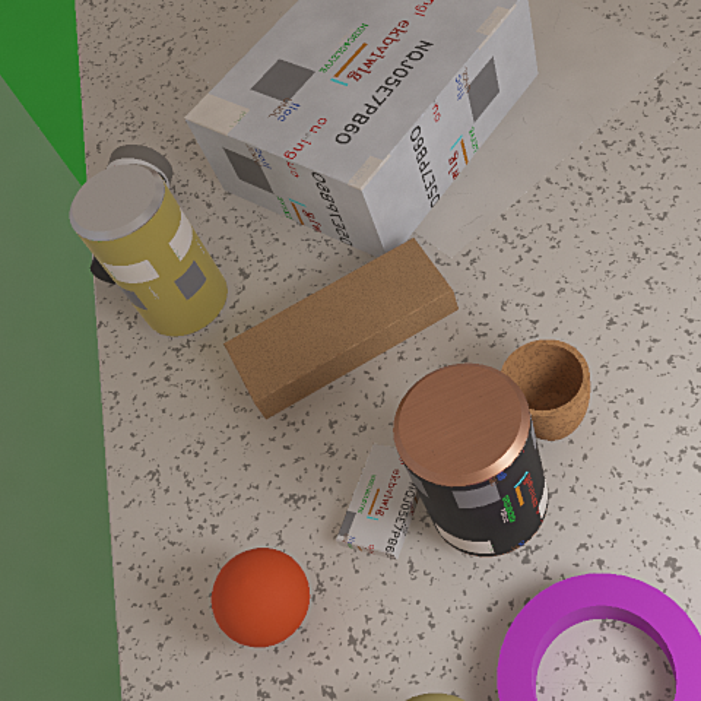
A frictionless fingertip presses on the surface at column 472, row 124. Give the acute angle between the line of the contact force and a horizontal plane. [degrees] 0
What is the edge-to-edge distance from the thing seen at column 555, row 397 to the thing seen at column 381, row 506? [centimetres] 5.9
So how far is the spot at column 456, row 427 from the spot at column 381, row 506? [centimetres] 11.8
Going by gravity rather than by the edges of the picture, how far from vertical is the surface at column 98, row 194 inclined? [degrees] 90
